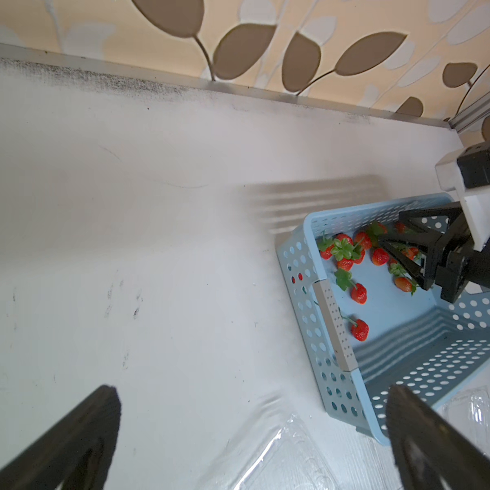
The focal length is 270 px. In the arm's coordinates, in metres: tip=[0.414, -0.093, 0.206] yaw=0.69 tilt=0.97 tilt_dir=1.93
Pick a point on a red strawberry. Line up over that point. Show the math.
Red strawberry: at (359, 325)
Where the gripper would land: (165, 383)
Gap right in the picture ≈ 0.232 m
Gap up in the picture ≈ 0.061 m
Picture right, in the arm's axes = (cos(yaw), sin(yaw)) = (cos(0.69), sin(0.69)) = (0.771, 0.637)
Picture up, in the arm's axes = (-sin(yaw), cos(yaw)) = (-0.637, 0.771)
Move = gap right · picture right + gap up · picture up = 0.232 · (0.771, 0.637) + 0.061 · (-0.637, 0.771) = (0.140, 0.195) m
Target = tip + move = (0.414, -0.093) + (0.140, 0.195) = (0.554, 0.102) m
Distance to move = √(0.140² + 0.195²) = 0.240 m
Already lined up (within 0.02 m)? 0.240 ≥ 0.02, so no
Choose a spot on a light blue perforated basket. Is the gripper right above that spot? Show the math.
Light blue perforated basket: at (432, 341)
Where the gripper would land: (165, 383)
Gap right in the picture ≈ 0.385 m
Gap up in the picture ≈ 0.050 m
Picture right, in the arm's axes = (cos(yaw), sin(yaw)) = (cos(0.69), sin(0.69)) = (0.771, 0.637)
Picture up, in the arm's axes = (-sin(yaw), cos(yaw)) = (-0.637, 0.771)
Move = gap right · picture right + gap up · picture up = 0.385 · (0.771, 0.637) + 0.050 · (-0.637, 0.771) = (0.265, 0.284) m
Target = tip + move = (0.414, -0.093) + (0.265, 0.284) = (0.679, 0.191) m
Distance to move = √(0.265² + 0.284²) = 0.388 m
Lined up (within 0.02 m)? 0.388 ≥ 0.02, so no
